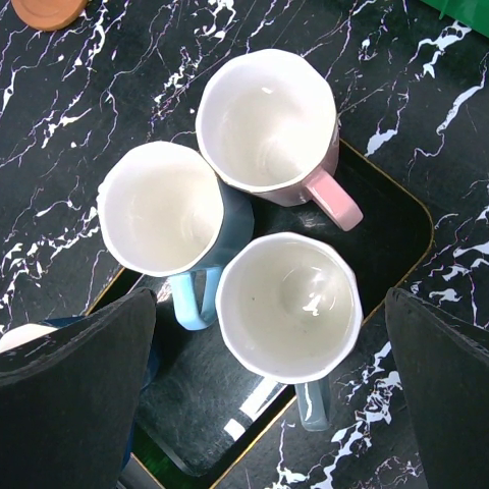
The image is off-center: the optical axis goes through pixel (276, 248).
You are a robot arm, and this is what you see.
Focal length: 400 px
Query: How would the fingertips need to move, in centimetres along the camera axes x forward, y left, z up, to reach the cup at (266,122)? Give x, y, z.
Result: 14.8, 0.5, 11.3
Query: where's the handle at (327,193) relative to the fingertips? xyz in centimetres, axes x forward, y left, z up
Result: 8.2, -3.2, 5.2
